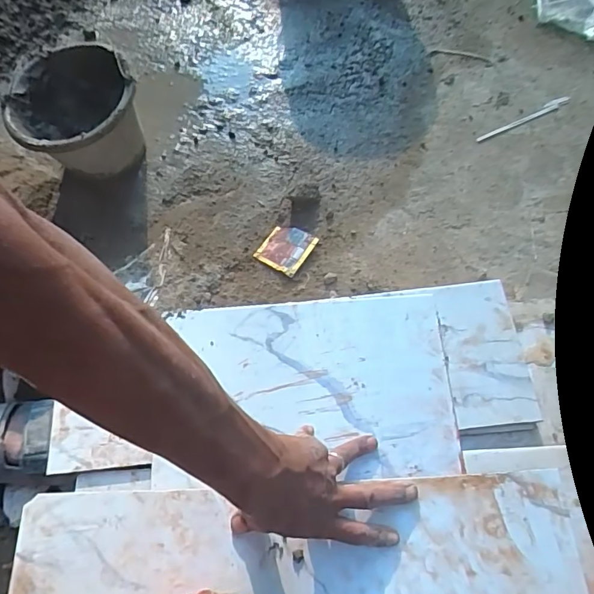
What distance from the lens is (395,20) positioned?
3.593ft

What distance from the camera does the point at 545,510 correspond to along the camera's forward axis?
0.418m

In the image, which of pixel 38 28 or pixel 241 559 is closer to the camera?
pixel 241 559

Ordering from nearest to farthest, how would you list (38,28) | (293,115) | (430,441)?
(430,441) < (293,115) < (38,28)

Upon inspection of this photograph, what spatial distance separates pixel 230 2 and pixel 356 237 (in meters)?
0.755

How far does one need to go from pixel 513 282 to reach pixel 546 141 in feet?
1.098

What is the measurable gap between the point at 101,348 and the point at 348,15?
3.762 feet

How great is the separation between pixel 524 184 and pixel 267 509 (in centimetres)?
77.8

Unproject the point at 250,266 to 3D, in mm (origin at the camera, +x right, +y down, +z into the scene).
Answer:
(-80, -53, 810)

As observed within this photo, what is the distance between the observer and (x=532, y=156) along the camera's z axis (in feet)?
2.925

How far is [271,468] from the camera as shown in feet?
1.056

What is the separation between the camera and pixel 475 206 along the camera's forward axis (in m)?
0.851

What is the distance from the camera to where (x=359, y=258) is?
81.2cm

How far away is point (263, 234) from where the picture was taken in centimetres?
84.2

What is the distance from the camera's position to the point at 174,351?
9.54 inches

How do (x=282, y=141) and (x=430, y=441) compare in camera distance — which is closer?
(x=430, y=441)

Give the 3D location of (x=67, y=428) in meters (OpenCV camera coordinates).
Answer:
(-0.238, 0.136, 0.487)

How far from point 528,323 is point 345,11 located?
0.923m

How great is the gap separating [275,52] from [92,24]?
0.460 meters

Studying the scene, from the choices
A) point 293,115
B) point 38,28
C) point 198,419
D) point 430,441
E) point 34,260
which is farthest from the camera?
point 38,28

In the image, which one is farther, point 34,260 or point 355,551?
point 355,551

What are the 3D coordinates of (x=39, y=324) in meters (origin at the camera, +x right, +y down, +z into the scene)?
(-0.099, 0.011, 0.181)

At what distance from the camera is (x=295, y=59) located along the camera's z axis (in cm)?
104.3
